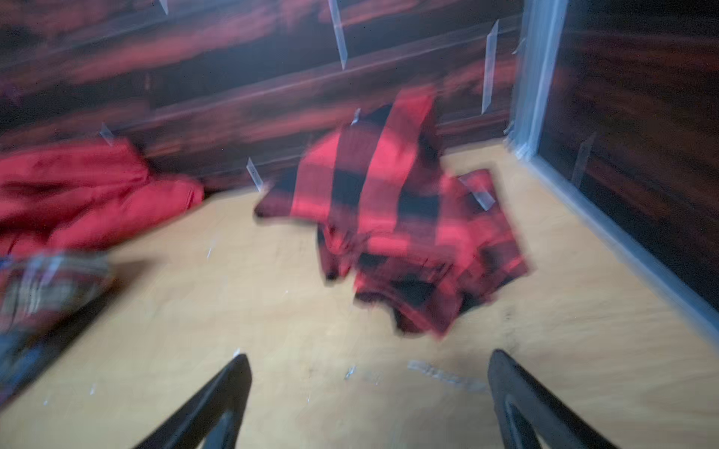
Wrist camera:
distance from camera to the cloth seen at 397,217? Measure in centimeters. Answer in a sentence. The depth is 21.6 cm.
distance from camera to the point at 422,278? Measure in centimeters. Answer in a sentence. The depth is 18.8 cm.
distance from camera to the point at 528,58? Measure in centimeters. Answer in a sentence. The depth is 36.6 cm.
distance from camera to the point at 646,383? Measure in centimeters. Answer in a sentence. The depth is 15.0 cm.
